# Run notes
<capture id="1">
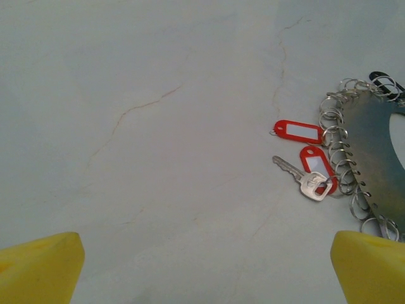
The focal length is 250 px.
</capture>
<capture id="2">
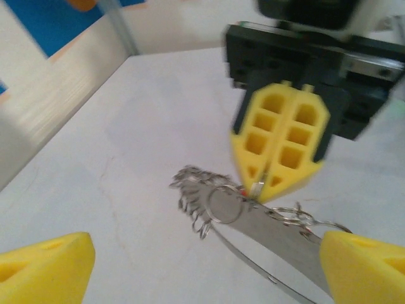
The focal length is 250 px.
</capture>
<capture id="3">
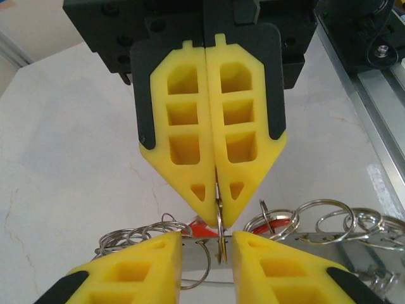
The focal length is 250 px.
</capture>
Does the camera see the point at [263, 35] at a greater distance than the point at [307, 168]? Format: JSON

{"answer": false}

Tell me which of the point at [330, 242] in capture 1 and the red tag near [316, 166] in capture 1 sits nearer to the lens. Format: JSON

{"answer": "point at [330, 242] in capture 1"}

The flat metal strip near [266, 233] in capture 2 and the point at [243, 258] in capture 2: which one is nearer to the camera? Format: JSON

{"answer": "flat metal strip near [266, 233] in capture 2"}

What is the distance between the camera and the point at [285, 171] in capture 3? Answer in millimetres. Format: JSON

{"answer_mm": 244}

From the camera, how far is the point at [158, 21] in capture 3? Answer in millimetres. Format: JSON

{"answer_mm": 93}

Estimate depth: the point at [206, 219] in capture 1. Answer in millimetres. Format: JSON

{"answer_mm": 193}

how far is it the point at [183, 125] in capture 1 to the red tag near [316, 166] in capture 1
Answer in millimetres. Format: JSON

{"answer_mm": 128}

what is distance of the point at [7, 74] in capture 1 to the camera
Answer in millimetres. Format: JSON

{"answer_mm": 276}

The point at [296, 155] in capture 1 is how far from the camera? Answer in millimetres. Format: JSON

{"answer_mm": 229}

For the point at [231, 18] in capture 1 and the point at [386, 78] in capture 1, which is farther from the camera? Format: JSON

{"answer": "point at [231, 18] in capture 1"}

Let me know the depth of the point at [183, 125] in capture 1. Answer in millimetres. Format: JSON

{"answer_mm": 244}

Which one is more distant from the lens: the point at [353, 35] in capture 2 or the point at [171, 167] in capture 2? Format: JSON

{"answer": "point at [171, 167] in capture 2"}

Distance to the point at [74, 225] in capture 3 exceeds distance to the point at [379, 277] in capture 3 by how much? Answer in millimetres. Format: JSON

{"answer_mm": 146}

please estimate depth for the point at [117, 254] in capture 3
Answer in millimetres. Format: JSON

{"answer_mm": 73}

